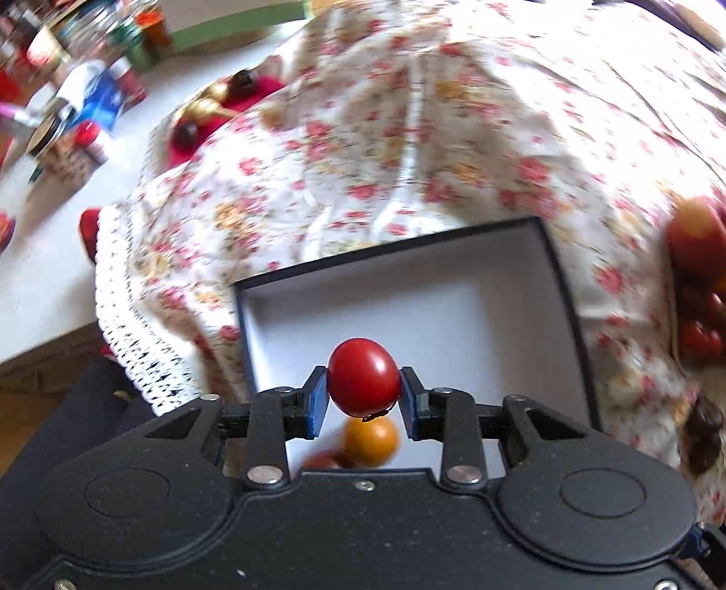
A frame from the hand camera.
(1) How far does point 272,116 sit from point 512,27? Use cm. Round it. Answer in JSON.
Solution: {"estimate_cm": 37}
(2) camera to point 243,382 distance pls
Use cm. Round it. Answer in JSON.
Solution: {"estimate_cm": 22}
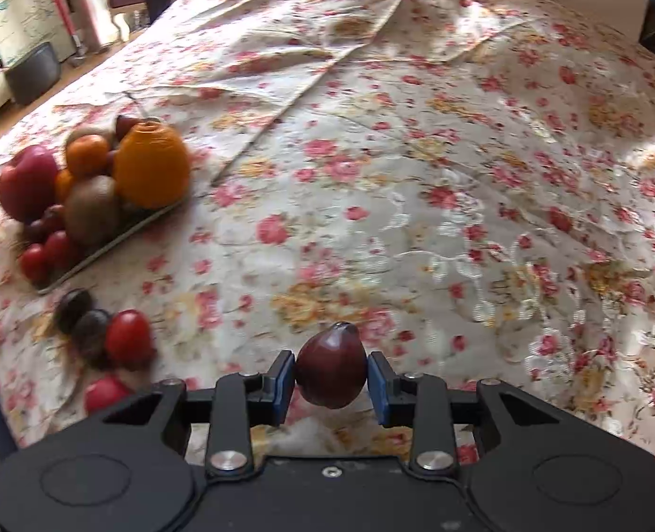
(3) How far does point 277,520 sit from point 499,283? Use cm. Round it. Answer in JSON.
Solution: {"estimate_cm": 20}
(4) camera to point 500,245 distance pls
Use cm. Round it. Answer in JSON.
Solution: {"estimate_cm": 22}
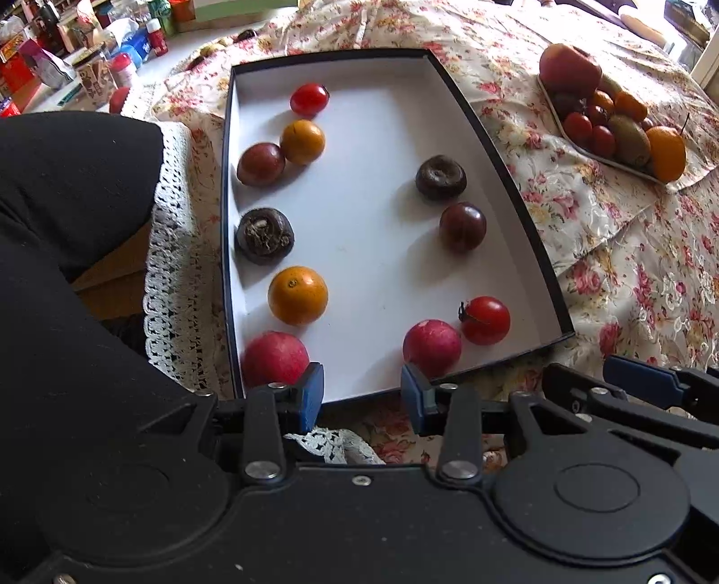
(5) How far does point 553,412 sit from point 115,220? Use cm. Round it. Answer in JSON.
Solution: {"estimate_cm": 24}
(6) camera to point 406,125 distance pls
Use cm. Round it. Answer in JSON.
Solution: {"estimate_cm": 28}
